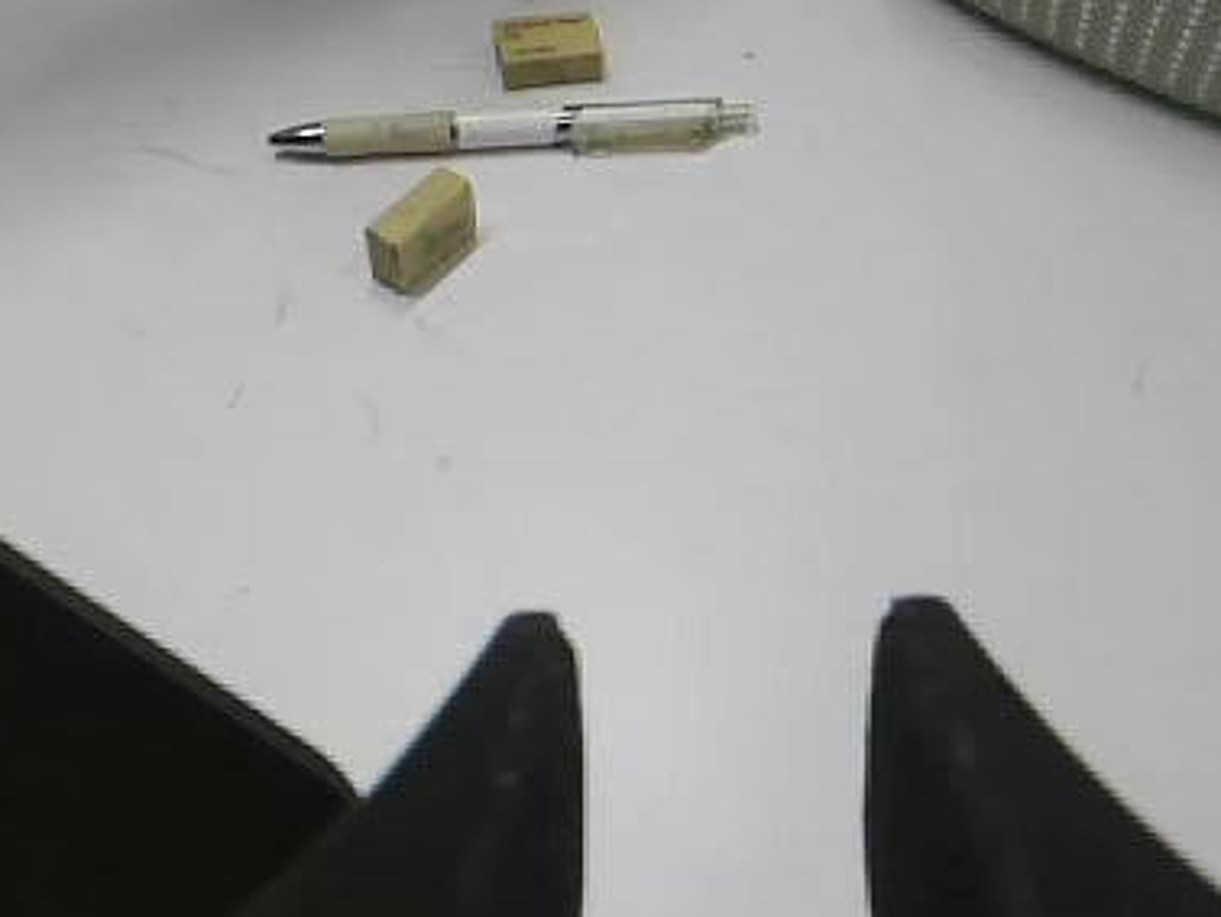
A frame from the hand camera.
**Would rotating the camera to the right push the tan eraser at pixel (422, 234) further from the centre of view?**
yes

**To centre the tan eraser in the photo, should the camera be panned left or right?**
left

